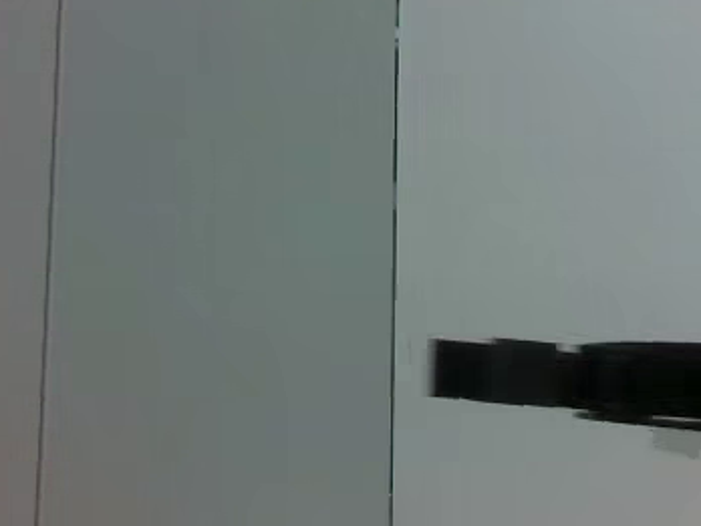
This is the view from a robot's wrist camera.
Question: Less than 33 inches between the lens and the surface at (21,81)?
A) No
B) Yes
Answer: B

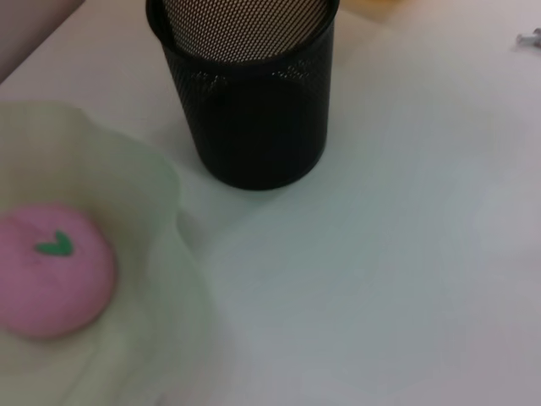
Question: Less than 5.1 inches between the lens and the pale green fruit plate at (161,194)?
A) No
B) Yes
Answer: A

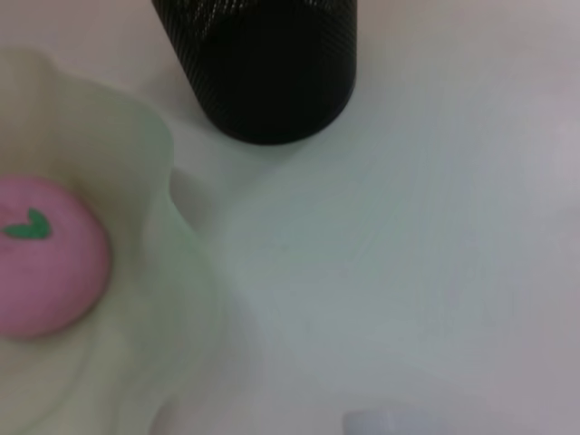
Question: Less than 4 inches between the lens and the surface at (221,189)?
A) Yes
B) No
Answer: B

